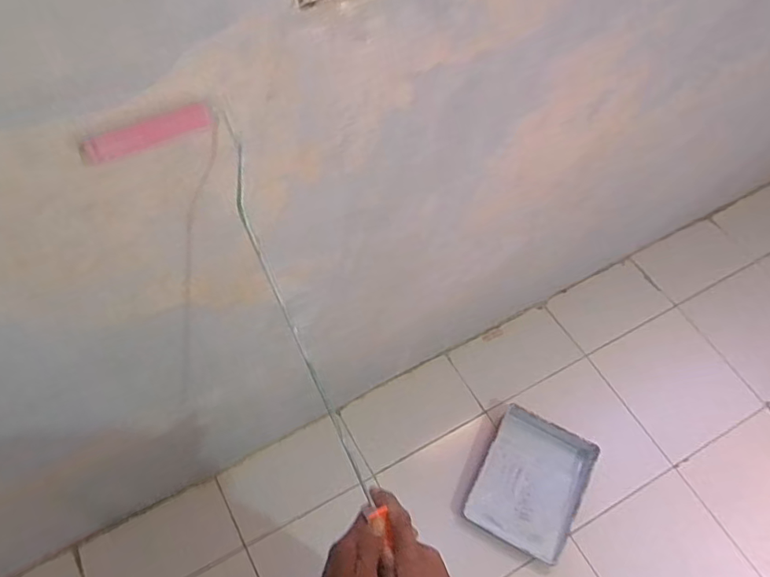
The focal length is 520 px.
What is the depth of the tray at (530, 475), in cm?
149.6
